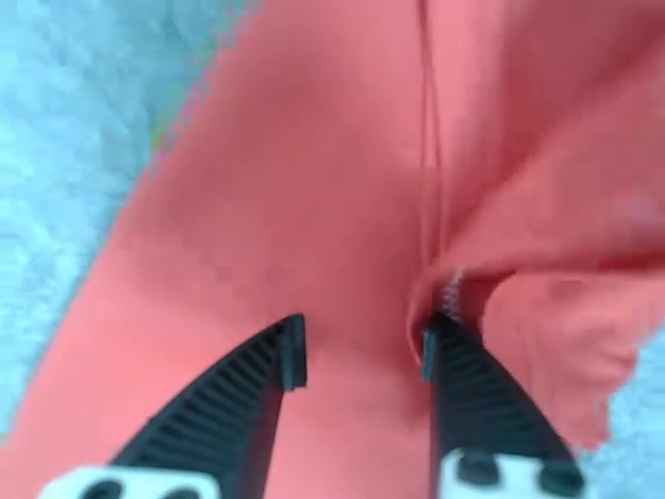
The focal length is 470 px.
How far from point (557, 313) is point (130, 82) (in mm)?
134

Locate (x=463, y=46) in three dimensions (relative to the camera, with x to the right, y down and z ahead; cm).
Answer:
(3.5, -5.3, 12.2)

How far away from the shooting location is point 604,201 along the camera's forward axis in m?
0.12

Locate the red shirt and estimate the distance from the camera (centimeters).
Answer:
[292, 208], 13.7 centimeters

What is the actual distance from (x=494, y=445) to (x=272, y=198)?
86 millimetres

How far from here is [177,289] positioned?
0.15 m

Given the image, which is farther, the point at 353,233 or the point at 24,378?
the point at 24,378

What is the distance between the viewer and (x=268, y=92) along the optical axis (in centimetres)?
12.9

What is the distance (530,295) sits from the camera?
12.8 centimetres

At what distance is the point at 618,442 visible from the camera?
0.15m

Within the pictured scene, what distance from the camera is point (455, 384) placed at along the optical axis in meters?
0.10

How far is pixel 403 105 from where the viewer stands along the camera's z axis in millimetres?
127

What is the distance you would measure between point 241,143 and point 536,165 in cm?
8.2

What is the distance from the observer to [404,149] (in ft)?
0.43

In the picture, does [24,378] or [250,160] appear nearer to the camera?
[250,160]

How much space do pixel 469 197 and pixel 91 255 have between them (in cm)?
11.5

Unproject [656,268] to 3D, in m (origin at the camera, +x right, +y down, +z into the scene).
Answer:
(0.084, 0.005, 0.122)

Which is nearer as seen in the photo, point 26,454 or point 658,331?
point 658,331
